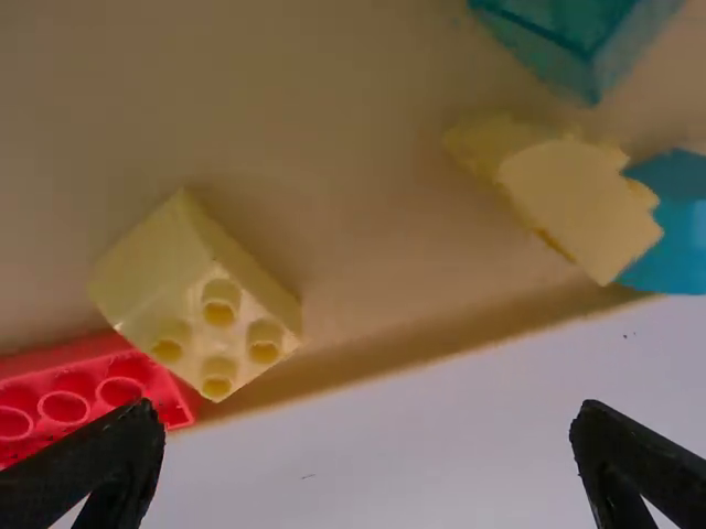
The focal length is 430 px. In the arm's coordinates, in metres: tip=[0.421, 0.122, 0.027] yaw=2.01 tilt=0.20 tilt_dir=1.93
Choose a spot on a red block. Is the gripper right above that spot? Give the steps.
Red block: at (82, 398)
Going straight down, the gripper lands at: (334, 311)
Gap right in the picture ≈ -0.073 m
Gap up in the picture ≈ -0.013 m
Picture right, in the arm's axes = (cos(yaw), sin(yaw)) = (cos(2.01), sin(2.01)) = (-0.425, 0.905)
Picture up, in the arm's axes = (-sin(yaw), cos(yaw)) = (-0.905, -0.425)
Move = gap right × picture right + gap up × picture up = -0.073 × (-0.425, 0.905) + (-0.013) × (-0.905, -0.425) = (0.043, -0.061) m
New position = tip + move = (0.421, 0.122) + (0.043, -0.061) = (0.464, 0.061) m
Distance to move = √(0.043² + (-0.061)²) = 0.075 m
Lined up (within 0.02 m)? 0.075 ≥ 0.02, so no
